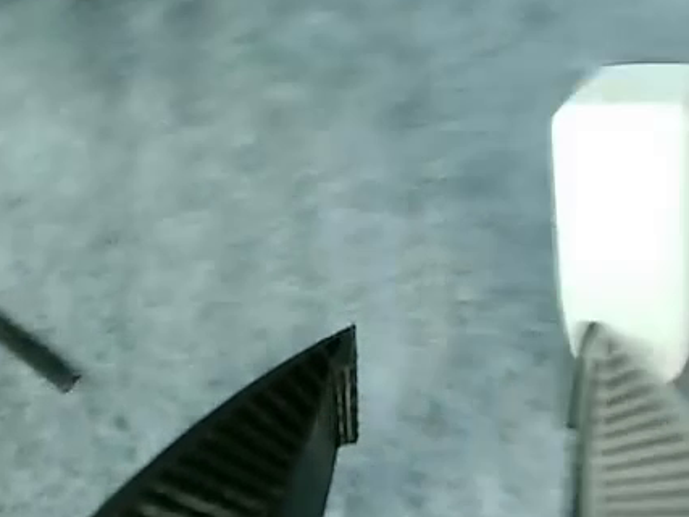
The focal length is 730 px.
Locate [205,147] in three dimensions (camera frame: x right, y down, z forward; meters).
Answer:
(-0.026, -0.021, 0.138)

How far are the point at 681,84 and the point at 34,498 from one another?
16.7 centimetres

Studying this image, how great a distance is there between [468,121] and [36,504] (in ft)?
0.450

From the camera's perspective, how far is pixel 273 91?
0.433ft

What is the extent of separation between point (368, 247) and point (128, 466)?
0.261 feet

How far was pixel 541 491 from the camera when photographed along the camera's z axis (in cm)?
15.7

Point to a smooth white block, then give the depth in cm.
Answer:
(639, 209), 11.1 cm

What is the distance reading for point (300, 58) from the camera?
0.423ft

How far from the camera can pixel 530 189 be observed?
13.1 cm

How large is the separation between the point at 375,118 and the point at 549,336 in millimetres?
55

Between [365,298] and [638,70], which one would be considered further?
[365,298]

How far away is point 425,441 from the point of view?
0.157 meters

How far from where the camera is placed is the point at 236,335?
0.504 feet

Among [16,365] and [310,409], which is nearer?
[310,409]

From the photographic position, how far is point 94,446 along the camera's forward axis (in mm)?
172

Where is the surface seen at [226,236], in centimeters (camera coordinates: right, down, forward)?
(-2.3, -0.4, 14.5)

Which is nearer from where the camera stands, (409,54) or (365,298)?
(409,54)

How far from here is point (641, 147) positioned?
107 millimetres
